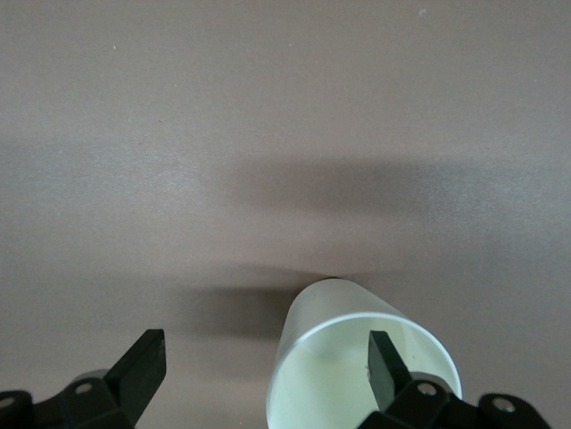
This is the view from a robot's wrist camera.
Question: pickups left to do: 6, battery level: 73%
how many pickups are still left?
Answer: there are 6 pickups left to do.

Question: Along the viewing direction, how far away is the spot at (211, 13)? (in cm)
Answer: 19.5 centimetres

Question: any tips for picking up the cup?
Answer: grip it gently by its side wall so you don't squash the thin rim.

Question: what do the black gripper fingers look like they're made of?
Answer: hard black plastic

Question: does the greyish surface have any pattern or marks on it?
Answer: it's mostly plain with a soft sheen, plus a few tiny pale specks.

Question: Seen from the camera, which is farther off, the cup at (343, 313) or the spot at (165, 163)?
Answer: The spot at (165, 163)

